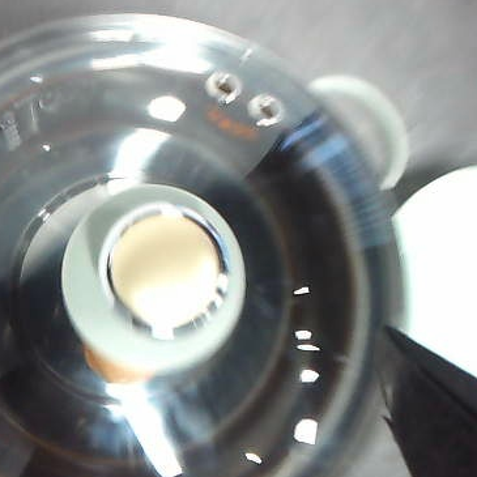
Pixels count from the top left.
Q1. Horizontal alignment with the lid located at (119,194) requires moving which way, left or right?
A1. From what I can see, left.

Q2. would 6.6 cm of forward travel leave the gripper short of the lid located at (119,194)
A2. yes

